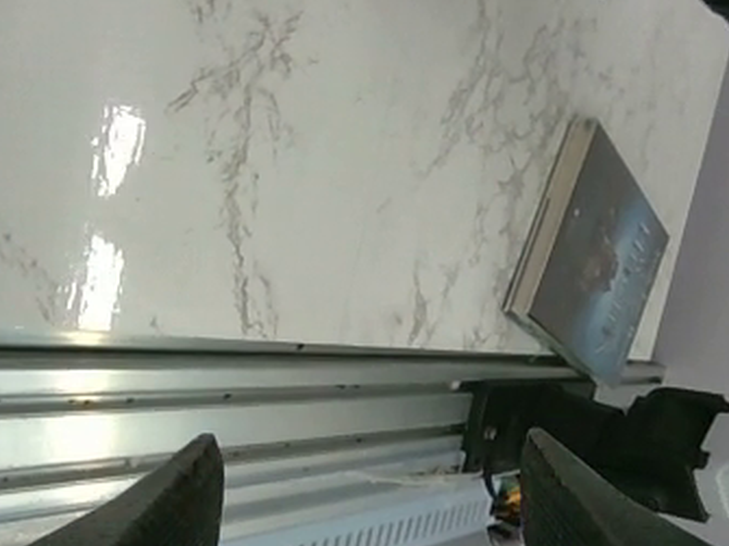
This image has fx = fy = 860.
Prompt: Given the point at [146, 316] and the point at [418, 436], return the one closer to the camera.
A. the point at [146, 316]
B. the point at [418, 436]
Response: A.

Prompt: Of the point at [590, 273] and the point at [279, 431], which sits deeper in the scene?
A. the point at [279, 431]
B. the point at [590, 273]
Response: B.

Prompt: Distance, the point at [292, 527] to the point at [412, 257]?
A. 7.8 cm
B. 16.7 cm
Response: B.

